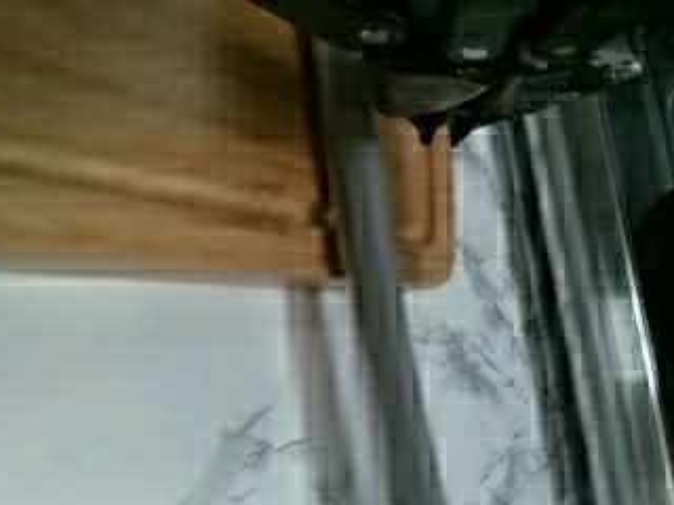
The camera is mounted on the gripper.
How far back from the lens is the surface at (x=567, y=449), in millimetres? Digits only.
=> 335
how far away is the surface at (x=310, y=179) from the camera in this shot
I need it in millimetres. Digits only.
=> 185
How far off is the handle at (x=373, y=316) from whoever took this picture, in millimetres? Digits only.
=> 176
Distance from camera to the surface at (x=527, y=369): does it exceed 600 mm? Reply YES or NO.
=> NO
i need the depth for the surface at (x=78, y=466)
I need it in millimetres. Digits only.
=> 137
What's the spatial distance between the handle at (x=373, y=316) and the surface at (x=567, y=449), in millimetres? Digits only.
=> 209
Camera distance of the surface at (x=350, y=64), in millimetres? Digits only.
=> 188
